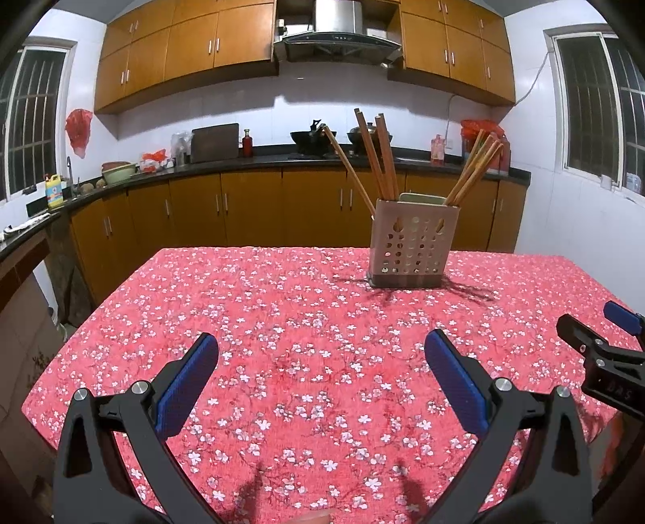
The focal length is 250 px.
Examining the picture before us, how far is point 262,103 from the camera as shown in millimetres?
1646

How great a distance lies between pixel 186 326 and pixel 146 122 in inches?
91.79

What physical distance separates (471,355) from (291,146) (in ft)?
6.286

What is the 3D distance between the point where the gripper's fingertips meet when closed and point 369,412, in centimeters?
13.2

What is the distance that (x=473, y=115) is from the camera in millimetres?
1720

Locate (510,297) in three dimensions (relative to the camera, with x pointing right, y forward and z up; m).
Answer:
(0.346, 0.356, -0.065)

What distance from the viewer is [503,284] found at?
400mm

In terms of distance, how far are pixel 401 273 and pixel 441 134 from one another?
2042 mm

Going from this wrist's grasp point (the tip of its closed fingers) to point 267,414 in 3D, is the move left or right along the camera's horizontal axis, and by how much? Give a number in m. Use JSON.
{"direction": "left", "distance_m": 0.049}

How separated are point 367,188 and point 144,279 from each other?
1315 mm

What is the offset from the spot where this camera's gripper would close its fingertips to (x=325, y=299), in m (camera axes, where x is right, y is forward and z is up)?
(0.005, 0.236, -0.020)

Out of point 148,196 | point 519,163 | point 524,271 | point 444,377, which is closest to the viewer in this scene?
point 444,377

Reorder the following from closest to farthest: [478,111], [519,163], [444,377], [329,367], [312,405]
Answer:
[444,377], [312,405], [329,367], [519,163], [478,111]

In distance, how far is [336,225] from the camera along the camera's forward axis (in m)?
1.537

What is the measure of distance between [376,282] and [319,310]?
11.2cm

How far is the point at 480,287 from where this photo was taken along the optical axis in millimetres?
395

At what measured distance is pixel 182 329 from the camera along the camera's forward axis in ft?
0.946

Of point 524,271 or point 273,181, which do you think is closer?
point 524,271

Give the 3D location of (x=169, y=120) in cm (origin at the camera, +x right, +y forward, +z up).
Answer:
(-132.9, 160.6, 122.9)

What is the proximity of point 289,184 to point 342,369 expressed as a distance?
130.4 cm

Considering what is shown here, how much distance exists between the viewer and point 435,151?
1788 mm

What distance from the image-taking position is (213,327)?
0.299 meters

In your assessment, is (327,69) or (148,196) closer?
(148,196)

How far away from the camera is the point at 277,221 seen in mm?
1499

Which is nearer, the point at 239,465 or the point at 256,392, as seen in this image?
the point at 239,465

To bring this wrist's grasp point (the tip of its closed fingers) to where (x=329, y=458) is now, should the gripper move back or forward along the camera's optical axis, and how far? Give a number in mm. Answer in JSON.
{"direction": "forward", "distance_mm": 25}

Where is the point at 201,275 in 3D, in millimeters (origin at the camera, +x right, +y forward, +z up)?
(-221, 420, -24)
